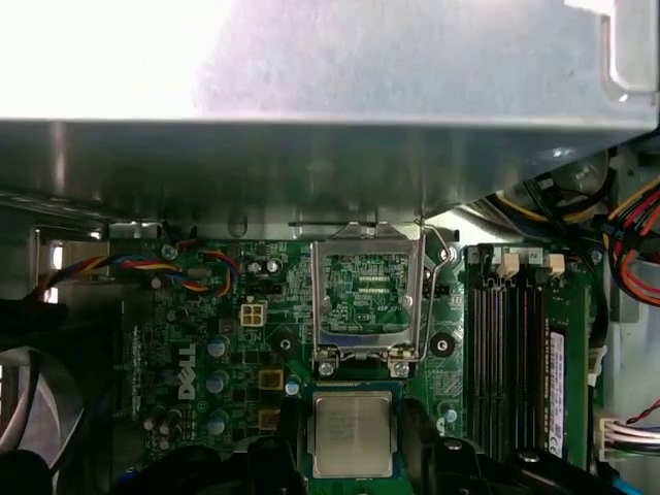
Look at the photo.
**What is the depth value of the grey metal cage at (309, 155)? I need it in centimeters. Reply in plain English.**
The grey metal cage at (309, 155) appears at a camera distance of 7.2 cm.

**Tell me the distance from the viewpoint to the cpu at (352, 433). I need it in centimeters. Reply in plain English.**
Looking through the camera, the cpu at (352, 433) is about 15.1 cm away.

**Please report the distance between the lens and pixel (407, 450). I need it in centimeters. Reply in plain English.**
Along the camera's viewing axis, pixel (407, 450) is 13.3 cm out.

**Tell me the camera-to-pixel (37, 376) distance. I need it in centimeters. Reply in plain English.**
Looking through the camera, pixel (37, 376) is about 11.9 cm away.

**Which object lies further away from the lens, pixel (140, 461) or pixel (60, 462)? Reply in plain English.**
Comparing pixel (60, 462) and pixel (140, 461), the more distant object is pixel (140, 461).

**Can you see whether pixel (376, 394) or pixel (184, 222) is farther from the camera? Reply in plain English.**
In this photo, of pixel (376, 394) and pixel (184, 222), the more distant one is pixel (184, 222).

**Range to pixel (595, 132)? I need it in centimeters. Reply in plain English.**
Along the camera's viewing axis, pixel (595, 132) is 5.8 cm out.

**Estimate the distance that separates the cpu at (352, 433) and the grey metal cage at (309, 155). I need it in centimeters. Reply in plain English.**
Between the cpu at (352, 433) and the grey metal cage at (309, 155), the distance is 11.7 cm.

